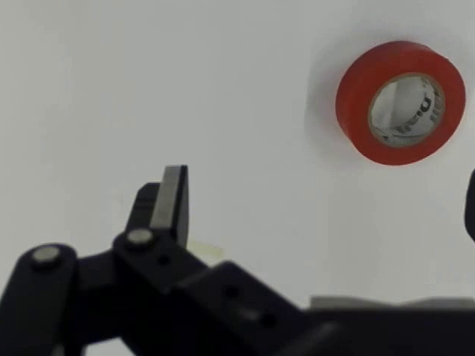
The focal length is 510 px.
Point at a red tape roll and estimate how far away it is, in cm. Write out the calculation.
Location: (400, 97)
Opposite edges: (355, 147), (444, 58)
Size in pixels = √((444 - 355)² + (147 - 58)²) = 126 px
Physical size ≈ 6.4 cm
Depth = focal length · physical size / size in pixels = 510 · 6.4 / 126 = 25.9 cm
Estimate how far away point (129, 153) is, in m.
0.280
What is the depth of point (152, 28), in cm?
25.5
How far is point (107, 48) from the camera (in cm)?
25.6
